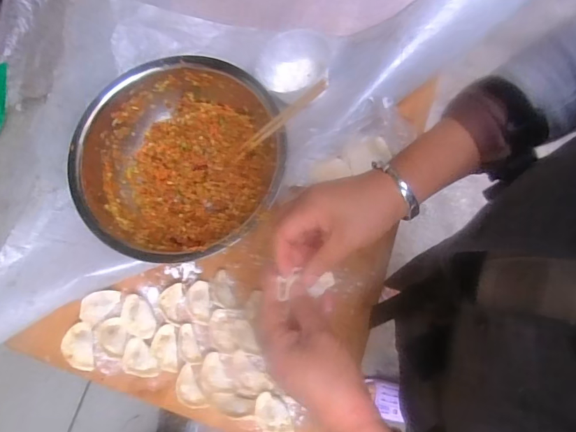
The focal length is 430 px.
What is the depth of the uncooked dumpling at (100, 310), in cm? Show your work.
Edges: (82, 321), (115, 290)
Actual size ≈ 6.2 cm
Size in pixels = √((115 − 82)² + (321 − 290)²) = 45 px
Depth = focal length × actual size ÷ size in pixels = 430 × 6.2 ÷ 45 = 59.2 cm
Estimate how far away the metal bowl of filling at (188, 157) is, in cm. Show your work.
Edges: (68, 156), (287, 156)
Actual size ≈ 30.1 cm
Size in pixels = 287 − 68 = 219 px
Depth = focal length × actual size ÷ size in pixels = 430 × 30.1 ÷ 219 = 59.1 cm
